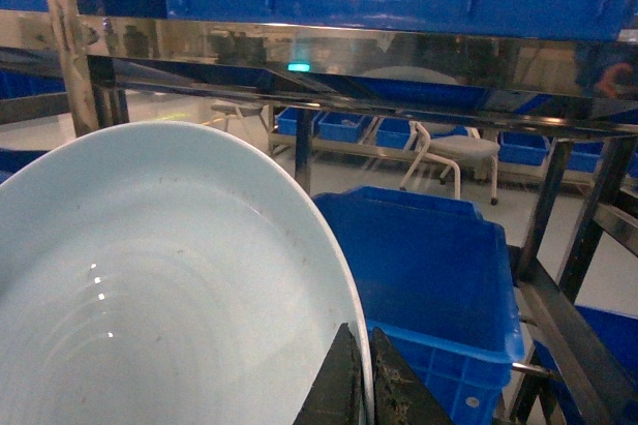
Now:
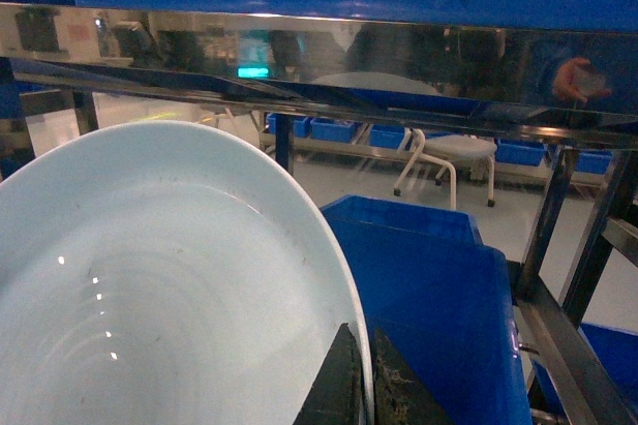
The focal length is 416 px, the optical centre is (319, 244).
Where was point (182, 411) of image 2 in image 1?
moved
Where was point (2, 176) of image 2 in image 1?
hidden
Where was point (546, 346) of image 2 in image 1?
[542, 317]
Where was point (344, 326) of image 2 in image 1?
on the gripper
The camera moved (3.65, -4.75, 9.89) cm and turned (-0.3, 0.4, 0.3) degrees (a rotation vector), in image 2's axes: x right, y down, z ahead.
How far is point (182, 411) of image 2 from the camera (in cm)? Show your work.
In image 1: it moved, so can't triangulate
Depth ≈ 11.6 cm
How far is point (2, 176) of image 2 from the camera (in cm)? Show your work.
In image 1: hidden, so can't triangulate
Depth ≈ 38.9 cm
